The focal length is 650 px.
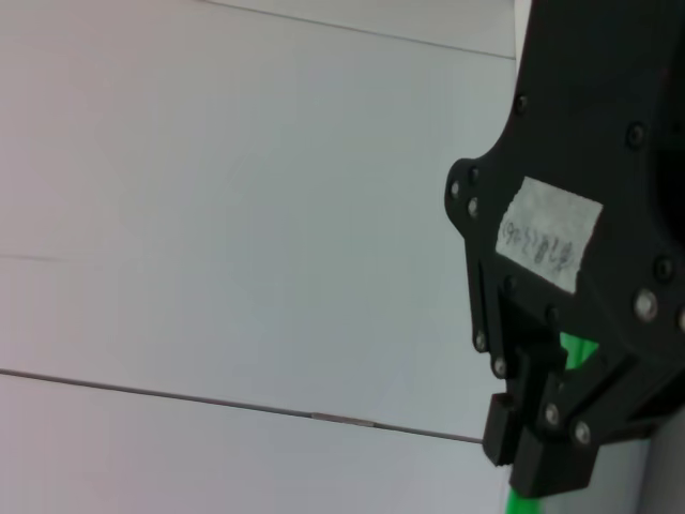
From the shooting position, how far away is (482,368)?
1.553 ft

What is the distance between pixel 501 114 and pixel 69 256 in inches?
13.67

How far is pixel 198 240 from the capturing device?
1.567 feet

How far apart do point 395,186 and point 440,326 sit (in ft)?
0.36

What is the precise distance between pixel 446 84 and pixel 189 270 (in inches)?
9.91

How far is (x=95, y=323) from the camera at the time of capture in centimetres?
45.8

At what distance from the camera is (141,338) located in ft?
1.50

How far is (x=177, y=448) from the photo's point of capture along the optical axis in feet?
1.45

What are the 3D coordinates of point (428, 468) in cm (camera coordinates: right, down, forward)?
(6.4, 14.4, 45.1)

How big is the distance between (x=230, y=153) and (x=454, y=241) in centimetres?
18.2

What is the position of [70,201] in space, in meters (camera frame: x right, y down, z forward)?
(-0.193, -0.042, 0.478)

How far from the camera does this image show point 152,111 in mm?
499

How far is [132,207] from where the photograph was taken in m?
0.48

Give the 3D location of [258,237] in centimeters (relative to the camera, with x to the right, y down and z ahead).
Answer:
(-5.7, -1.7, 48.2)

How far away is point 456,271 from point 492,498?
0.526ft

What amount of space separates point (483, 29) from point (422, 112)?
9.6 centimetres

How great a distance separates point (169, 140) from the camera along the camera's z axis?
0.49m

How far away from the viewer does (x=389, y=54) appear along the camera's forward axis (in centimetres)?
53.0
